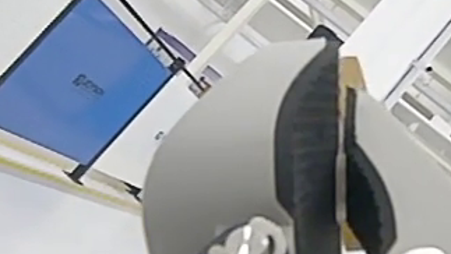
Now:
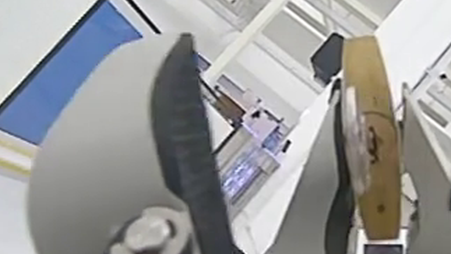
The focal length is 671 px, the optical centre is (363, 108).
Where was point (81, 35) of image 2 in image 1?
[65, 25]
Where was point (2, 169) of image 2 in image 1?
out of view
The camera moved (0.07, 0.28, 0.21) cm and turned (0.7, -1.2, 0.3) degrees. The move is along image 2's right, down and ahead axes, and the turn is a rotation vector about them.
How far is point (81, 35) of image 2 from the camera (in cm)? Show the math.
Same point in image 1: (65, 25)
Lens distortion: small
With the camera's turn undone = (65, 25) rotated by (-0.7, 1.2, -0.3) degrees = (82, 36)
Parallax in x = 82 - 81 = 1 px, too small to triangulate
Estimated depth ~ 358.2 cm
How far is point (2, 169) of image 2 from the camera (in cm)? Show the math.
Same point in image 1: out of view, so can't triangulate
Estimated depth ~ 337.8 cm
